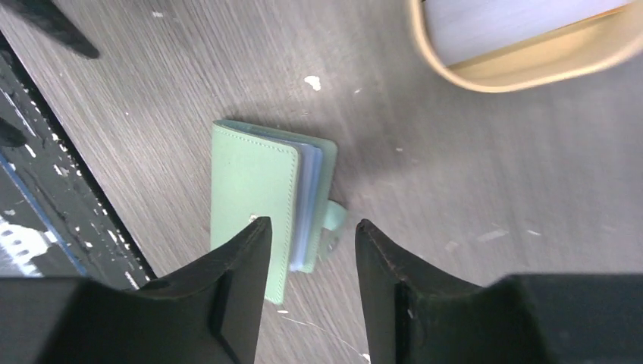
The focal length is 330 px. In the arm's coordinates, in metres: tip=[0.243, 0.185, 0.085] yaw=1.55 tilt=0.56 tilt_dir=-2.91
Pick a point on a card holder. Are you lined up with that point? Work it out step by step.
Card holder: pixel (258, 152)
Spot straight below the gripper: (329, 177)
Gap right in the picture ≈ -0.036 m
Gap up in the picture ≈ 0.023 m
Picture right, in the arm's axes = (cos(yaw), sin(yaw)) = (cos(1.55), sin(1.55)) = (0.021, 1.000)
Picture up, in the arm's axes = (-sin(yaw), cos(yaw)) = (-1.000, 0.021)
Move = gap right × picture right + gap up × picture up = -0.036 × (0.021, 1.000) + 0.023 × (-1.000, 0.021) = (-0.024, -0.036) m
New position = tip + move = (0.243, 0.185) + (-0.024, -0.036) = (0.219, 0.149) m
Length of the move = √((-0.024)² + (-0.036)²) = 0.043 m
Lined up (within 0.02 m)? 0.043 ≥ 0.02, so no
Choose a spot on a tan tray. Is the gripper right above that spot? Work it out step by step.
Tan tray: pixel (579, 49)
Spot straight below the gripper: (329, 177)
Gap right in the picture ≈ 0.123 m
Gap up in the picture ≈ 0.077 m
Picture right, in the arm's axes = (cos(yaw), sin(yaw)) = (cos(1.55), sin(1.55)) = (0.021, 1.000)
Picture up, in the arm's axes = (-sin(yaw), cos(yaw)) = (-1.000, 0.021)
Move = gap right × picture right + gap up × picture up = 0.123 × (0.021, 1.000) + 0.077 × (-1.000, 0.021) = (-0.074, 0.125) m
New position = tip + move = (0.243, 0.185) + (-0.074, 0.125) = (0.169, 0.310) m
Length of the move = √((-0.074)² + 0.125²) = 0.145 m
Lined up (within 0.02 m)? 0.145 ≥ 0.02, so no
